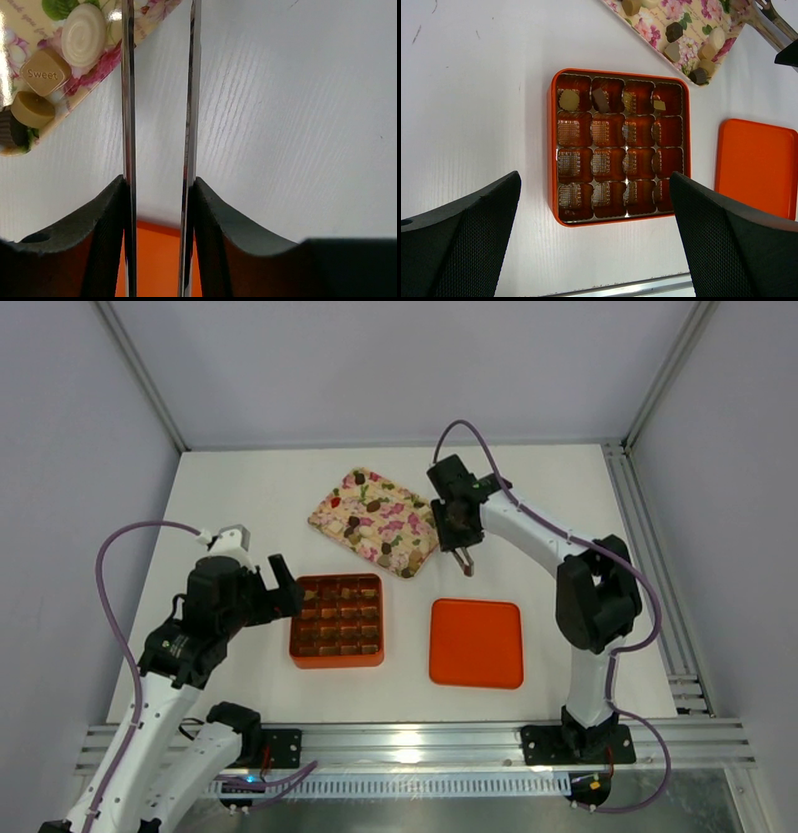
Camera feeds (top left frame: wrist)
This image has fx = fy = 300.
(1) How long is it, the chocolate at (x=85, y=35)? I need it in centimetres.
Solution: about 3.7 cm
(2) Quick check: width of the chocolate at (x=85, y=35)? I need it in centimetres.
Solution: about 2.6 cm
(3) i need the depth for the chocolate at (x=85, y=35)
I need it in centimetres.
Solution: about 17.7 cm
